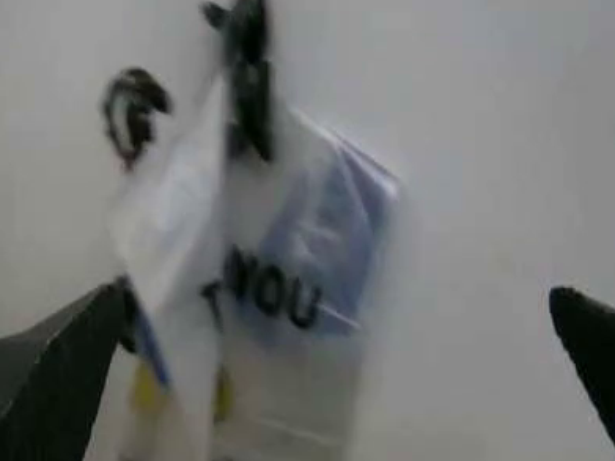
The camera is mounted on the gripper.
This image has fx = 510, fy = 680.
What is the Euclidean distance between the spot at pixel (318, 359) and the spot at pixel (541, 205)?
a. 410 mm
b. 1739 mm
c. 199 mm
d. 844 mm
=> c.
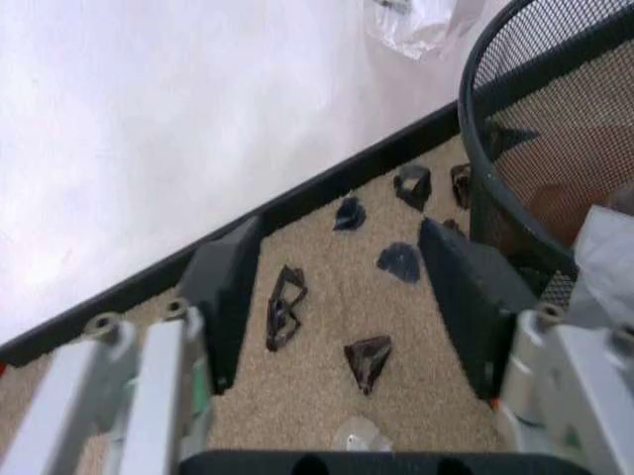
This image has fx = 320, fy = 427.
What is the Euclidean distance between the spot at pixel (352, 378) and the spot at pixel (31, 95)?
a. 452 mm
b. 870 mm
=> a.
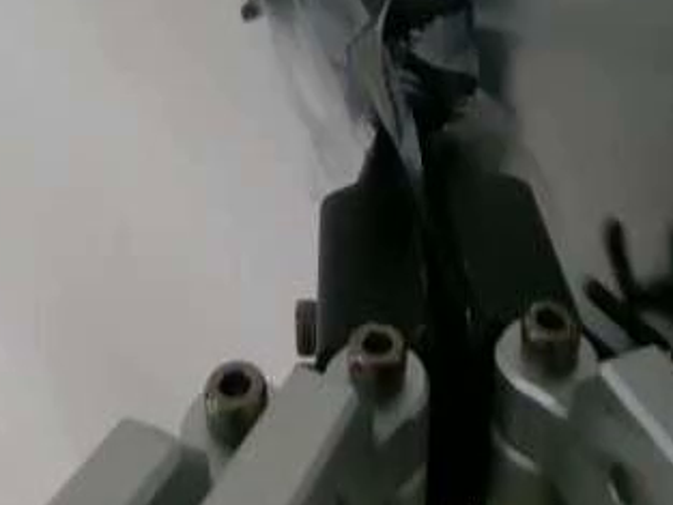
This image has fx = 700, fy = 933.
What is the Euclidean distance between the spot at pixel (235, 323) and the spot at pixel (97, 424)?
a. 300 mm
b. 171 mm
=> b.
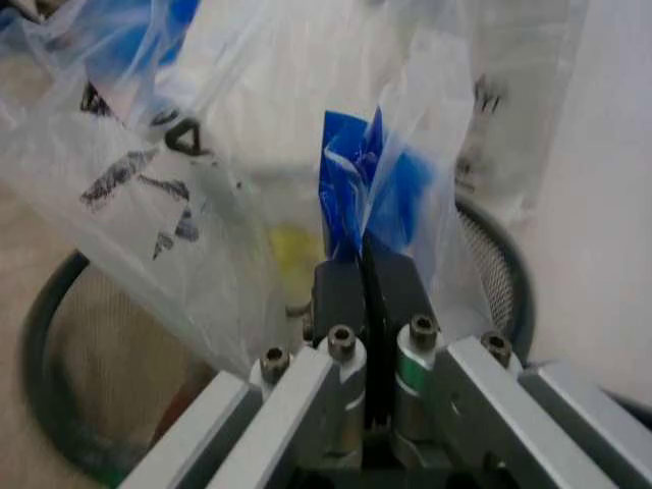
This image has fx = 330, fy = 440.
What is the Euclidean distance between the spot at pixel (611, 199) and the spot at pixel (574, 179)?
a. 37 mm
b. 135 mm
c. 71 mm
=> a.
